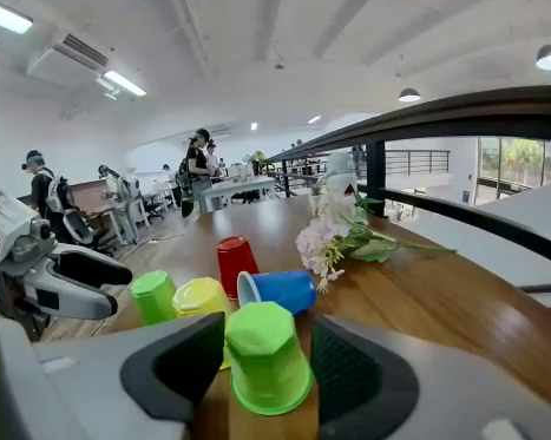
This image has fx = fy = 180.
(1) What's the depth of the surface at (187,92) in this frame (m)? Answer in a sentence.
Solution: The surface at (187,92) is at a depth of 3.32 m.
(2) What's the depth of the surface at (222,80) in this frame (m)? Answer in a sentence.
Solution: The surface at (222,80) is at a depth of 3.34 m.
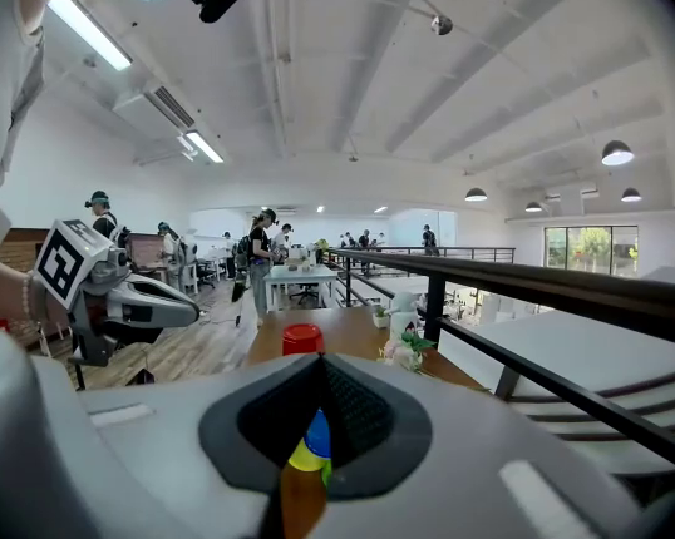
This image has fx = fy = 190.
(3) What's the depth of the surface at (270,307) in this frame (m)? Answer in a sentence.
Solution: The surface at (270,307) is at a depth of 2.14 m.
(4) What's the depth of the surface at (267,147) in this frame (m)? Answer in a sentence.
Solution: The surface at (267,147) is at a depth of 3.67 m.
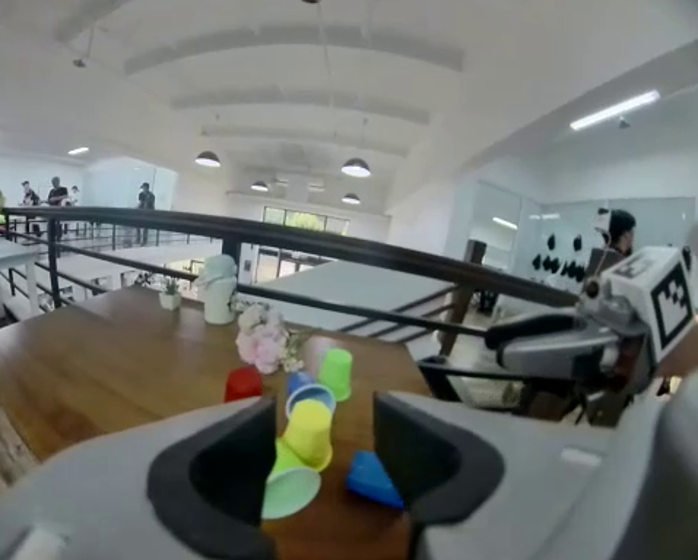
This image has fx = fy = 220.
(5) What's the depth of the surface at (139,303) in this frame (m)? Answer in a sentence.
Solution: The surface at (139,303) is at a depth of 0.48 m.
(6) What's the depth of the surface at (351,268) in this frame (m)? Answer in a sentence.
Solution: The surface at (351,268) is at a depth of 2.16 m.
